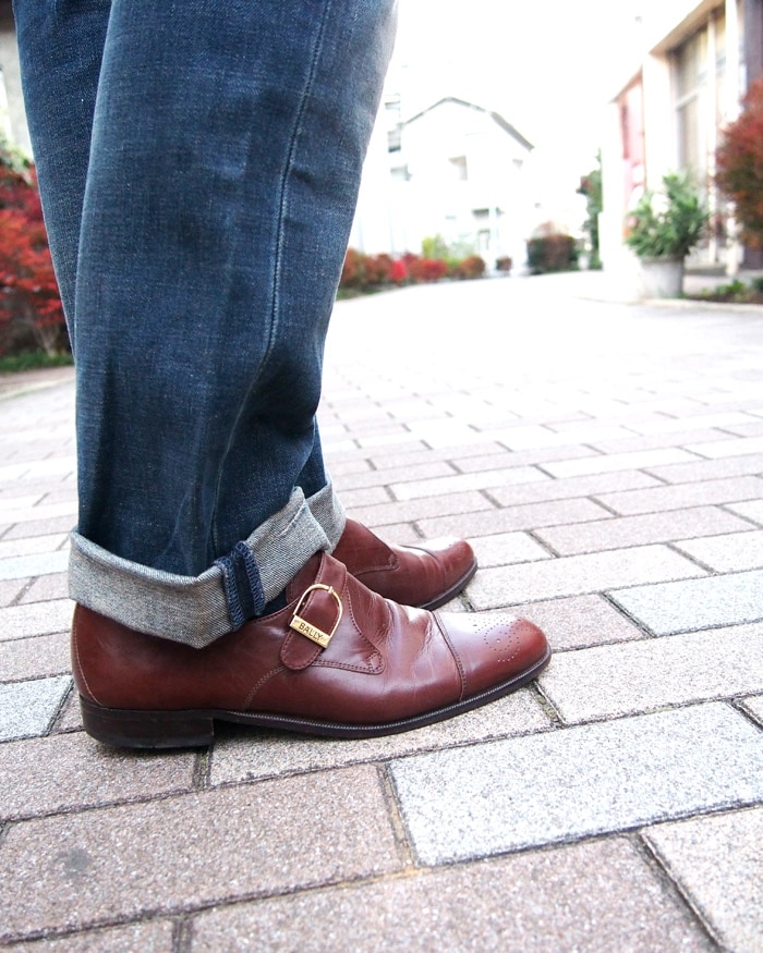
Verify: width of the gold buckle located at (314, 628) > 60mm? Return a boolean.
false
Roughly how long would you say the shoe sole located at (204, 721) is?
292mm
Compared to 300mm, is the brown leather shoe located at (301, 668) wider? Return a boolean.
false
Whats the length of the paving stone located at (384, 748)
211mm
